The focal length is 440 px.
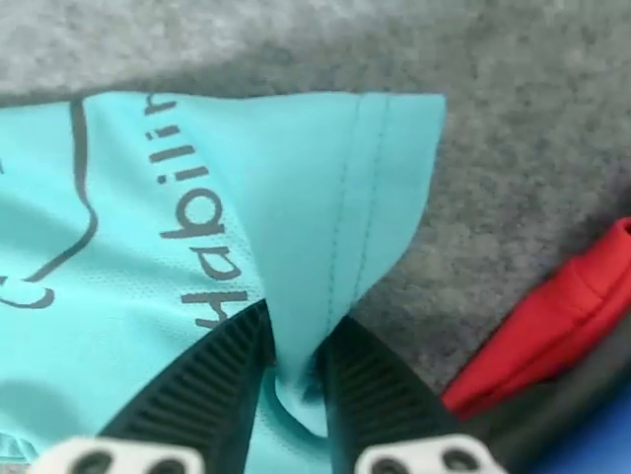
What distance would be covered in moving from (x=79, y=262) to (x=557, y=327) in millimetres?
143

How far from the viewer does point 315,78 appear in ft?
0.403

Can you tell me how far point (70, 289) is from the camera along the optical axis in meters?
0.133

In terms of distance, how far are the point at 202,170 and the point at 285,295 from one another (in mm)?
42

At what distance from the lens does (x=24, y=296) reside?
0.136 metres

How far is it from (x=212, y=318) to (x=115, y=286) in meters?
0.029

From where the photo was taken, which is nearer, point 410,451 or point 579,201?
point 410,451

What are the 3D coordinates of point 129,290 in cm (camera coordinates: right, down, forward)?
(-5.8, 1.6, 13.2)

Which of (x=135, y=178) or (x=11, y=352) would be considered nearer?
(x=135, y=178)

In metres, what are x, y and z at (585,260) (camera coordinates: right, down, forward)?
(0.077, 0.007, 0.132)

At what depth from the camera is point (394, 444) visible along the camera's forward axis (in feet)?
0.252

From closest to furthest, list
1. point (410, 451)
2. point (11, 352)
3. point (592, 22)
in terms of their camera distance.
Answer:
point (410, 451), point (592, 22), point (11, 352)

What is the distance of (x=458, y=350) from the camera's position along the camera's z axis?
159mm

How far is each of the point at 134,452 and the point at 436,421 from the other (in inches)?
2.09

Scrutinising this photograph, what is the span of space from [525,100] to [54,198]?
135mm

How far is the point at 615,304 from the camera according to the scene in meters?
0.121

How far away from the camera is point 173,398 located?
0.290ft

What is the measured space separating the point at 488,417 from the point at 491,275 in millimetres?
46

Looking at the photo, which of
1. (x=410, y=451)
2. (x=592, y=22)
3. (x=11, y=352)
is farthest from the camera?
(x=11, y=352)

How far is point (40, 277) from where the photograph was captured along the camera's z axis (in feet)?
0.430

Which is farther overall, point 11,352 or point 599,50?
point 11,352

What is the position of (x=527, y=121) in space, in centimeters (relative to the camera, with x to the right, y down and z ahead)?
(5.8, -3.3, 12.8)

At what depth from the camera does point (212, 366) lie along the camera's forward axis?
0.325 feet
